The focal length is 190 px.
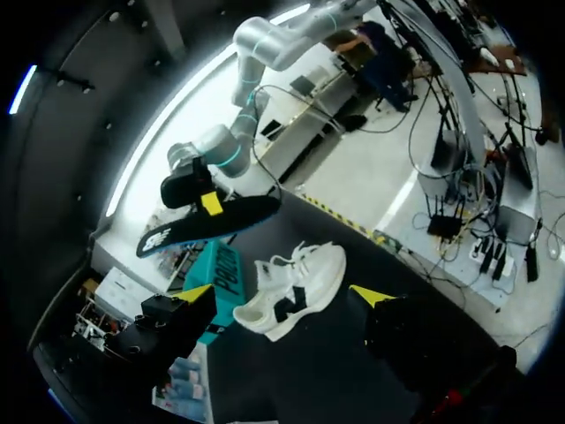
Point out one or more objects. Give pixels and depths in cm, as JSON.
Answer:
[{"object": "shoe", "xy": [295, 291], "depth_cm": 35.3}, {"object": "insole", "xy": [213, 228], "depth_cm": 25.5}]

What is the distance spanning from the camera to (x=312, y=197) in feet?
7.715

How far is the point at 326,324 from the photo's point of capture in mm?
324

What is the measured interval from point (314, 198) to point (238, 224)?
82.32 inches

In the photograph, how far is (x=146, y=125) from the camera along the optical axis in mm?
2067

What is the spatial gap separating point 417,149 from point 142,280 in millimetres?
4480

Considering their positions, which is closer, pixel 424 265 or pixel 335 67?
pixel 424 265

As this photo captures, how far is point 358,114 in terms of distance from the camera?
9.140ft

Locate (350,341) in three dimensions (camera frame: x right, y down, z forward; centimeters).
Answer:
(12.1, 22.1, 26.1)

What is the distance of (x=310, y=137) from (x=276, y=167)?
88.4 centimetres

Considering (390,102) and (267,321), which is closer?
(267,321)

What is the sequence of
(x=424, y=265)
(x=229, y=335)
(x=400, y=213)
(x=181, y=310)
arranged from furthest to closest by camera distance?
1. (x=400, y=213)
2. (x=424, y=265)
3. (x=229, y=335)
4. (x=181, y=310)

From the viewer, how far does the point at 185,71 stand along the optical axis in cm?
204.3

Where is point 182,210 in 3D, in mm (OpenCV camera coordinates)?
(-1661, -101, 2805)

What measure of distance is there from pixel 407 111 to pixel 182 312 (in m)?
2.682

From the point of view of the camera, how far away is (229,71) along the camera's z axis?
252.2cm

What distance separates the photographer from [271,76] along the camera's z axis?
2742 millimetres

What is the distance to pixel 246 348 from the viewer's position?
0.435m
